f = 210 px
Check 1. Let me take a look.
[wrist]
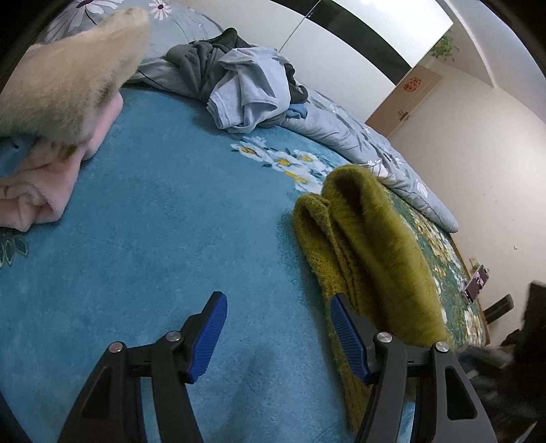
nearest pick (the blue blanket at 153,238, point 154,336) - point 154,336
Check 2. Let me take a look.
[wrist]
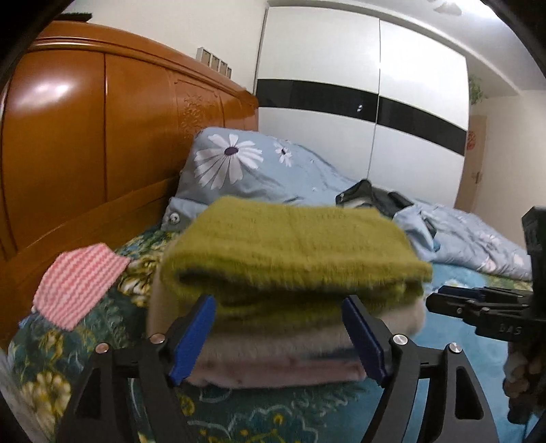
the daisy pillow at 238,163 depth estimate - 53 cm
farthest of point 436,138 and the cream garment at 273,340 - point 436,138
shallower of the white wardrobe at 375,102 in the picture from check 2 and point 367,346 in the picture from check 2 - point 367,346 in the picture from check 2
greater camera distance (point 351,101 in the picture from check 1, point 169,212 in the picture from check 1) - point 351,101 in the picture from check 1
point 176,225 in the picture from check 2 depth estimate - 52 cm
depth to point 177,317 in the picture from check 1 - 13 cm
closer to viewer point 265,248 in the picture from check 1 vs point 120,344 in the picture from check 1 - point 120,344 in the picture from check 1
